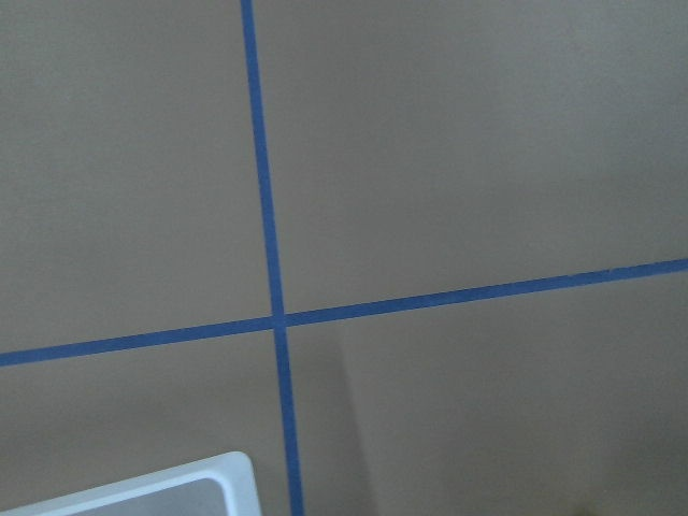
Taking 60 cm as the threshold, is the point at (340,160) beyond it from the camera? Nope
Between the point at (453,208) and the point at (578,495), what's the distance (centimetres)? 23.7 cm
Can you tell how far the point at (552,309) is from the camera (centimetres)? 39.5 cm
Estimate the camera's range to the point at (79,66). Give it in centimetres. 42.3 cm
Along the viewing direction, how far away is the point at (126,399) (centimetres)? 37.9 cm
